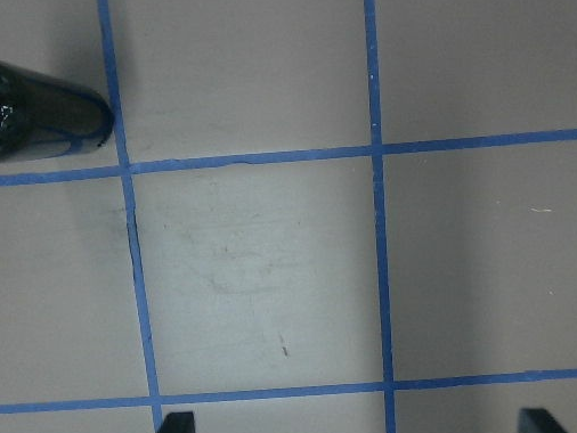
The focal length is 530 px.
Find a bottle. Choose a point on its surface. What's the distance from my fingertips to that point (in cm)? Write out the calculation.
Where the fingertips would meet: at (352, 422), depth ≈ 16.0 cm
Bottle: at (8, 112), depth ≈ 34.3 cm
Forward = object depth − fingertip depth = 34.3 − 16.0 = 18.3 cm
Right of the fingertips ≈ -21.1 cm
Down from the fingertips ≈ -13.6 cm
Straight-line distance = √(forward² + right² + down²) = √(18.3² + (-21.1)² + (-13.6)²) = 31.1 cm
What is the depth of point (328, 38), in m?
0.48
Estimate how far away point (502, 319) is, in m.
0.52
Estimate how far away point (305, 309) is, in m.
0.53
